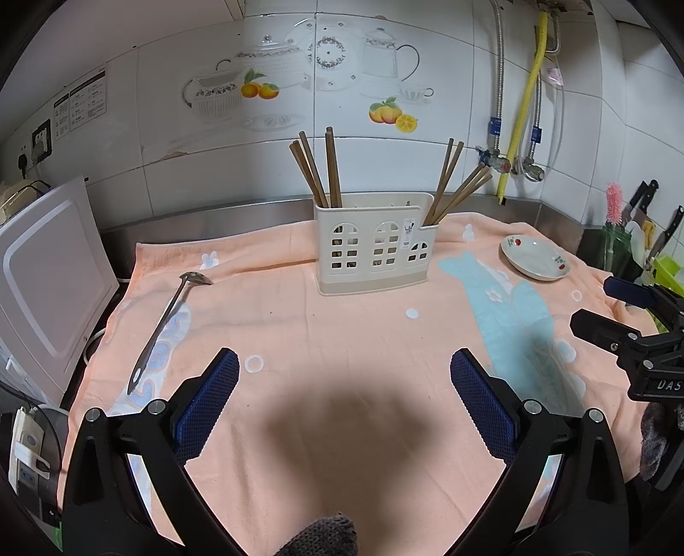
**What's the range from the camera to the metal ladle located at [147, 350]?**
27.9 centimetres.

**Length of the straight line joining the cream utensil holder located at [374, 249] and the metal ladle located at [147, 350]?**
36.2 centimetres.

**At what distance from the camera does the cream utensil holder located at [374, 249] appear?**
38.3 centimetres.

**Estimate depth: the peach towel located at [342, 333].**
34.7 centimetres.

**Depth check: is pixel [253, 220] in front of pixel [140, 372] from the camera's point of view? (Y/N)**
N.

